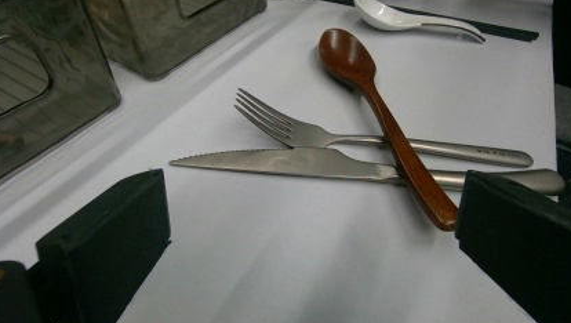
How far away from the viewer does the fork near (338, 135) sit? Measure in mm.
~190 mm
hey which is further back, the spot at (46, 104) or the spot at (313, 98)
the spot at (313, 98)
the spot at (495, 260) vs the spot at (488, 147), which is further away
the spot at (488, 147)
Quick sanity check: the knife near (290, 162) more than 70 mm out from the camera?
yes
